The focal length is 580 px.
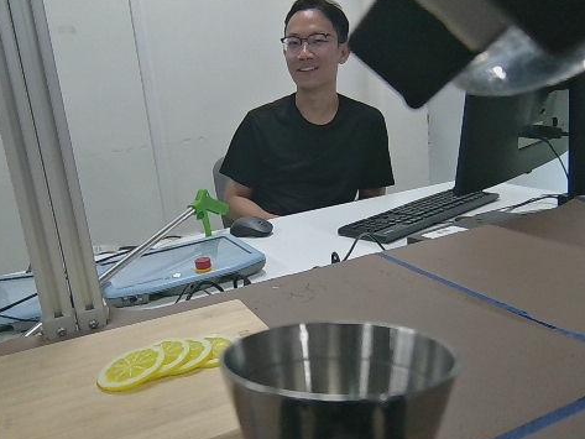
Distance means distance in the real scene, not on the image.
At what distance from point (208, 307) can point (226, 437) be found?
239 mm

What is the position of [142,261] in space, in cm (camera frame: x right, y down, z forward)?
(-29.4, 8.3, 112.5)

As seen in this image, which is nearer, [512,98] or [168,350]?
[168,350]

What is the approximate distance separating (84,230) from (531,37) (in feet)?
1.929

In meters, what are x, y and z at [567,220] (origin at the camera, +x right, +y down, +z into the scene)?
(0.415, 0.002, 0.873)

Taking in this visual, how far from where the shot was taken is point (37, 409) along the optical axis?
44.3 centimetres

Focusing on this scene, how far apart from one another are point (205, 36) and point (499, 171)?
187.4 cm

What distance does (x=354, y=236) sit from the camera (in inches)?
49.30

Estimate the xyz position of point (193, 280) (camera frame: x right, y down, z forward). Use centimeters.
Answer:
(-17.3, 10.6, 100.0)

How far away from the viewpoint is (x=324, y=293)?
0.675 m

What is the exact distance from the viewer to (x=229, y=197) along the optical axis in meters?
1.807

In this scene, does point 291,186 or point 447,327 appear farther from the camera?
point 291,186

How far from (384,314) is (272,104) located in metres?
1.301

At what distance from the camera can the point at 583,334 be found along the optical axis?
1.705ft

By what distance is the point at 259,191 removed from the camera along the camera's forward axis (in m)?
1.794

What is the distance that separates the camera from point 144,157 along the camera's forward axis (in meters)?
2.548

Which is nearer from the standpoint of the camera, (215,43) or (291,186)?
(291,186)

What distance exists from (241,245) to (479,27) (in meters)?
1.082

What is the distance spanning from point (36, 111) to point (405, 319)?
41.8 centimetres

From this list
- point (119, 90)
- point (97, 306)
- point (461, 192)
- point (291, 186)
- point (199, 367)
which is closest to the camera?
point (199, 367)

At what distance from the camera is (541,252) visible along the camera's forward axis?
29.41 inches

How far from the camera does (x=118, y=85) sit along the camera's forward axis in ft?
8.029

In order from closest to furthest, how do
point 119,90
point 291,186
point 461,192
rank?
point 461,192
point 291,186
point 119,90
